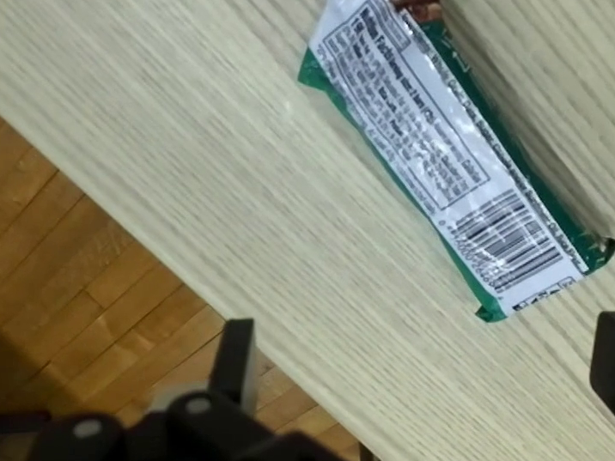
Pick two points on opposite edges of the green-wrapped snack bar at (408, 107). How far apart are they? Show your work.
Actual size ~ 12.3 cm
Endpoints: (325, 4), (558, 291)
Size in the image = sqrt((558 - 325)**2 + (291 - 4)**2) = 370 px
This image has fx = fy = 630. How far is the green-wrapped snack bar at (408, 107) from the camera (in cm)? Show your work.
Depth = focal length * actual size / size in the image = 630 * 12.3 / 370 = 20.9 cm
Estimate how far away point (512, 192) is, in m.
0.20
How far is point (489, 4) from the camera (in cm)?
19.9
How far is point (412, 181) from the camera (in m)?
0.20
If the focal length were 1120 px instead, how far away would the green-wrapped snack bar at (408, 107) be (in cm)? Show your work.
Depth = focal length * actual size / size in the image = 1120 * 12.3 / 370 = 37.2 cm
